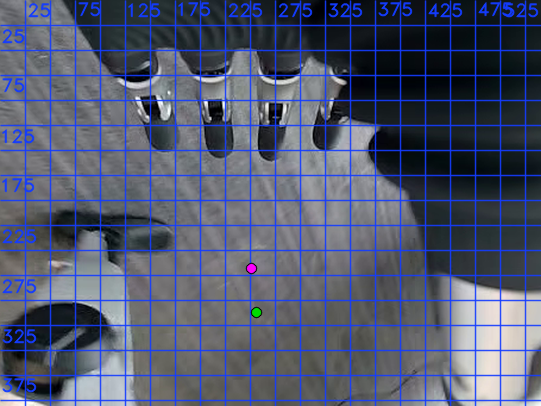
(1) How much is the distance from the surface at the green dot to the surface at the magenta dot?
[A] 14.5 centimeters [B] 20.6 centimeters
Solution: A
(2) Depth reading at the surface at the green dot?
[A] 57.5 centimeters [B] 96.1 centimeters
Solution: B
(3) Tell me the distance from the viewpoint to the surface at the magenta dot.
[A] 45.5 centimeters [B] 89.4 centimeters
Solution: B
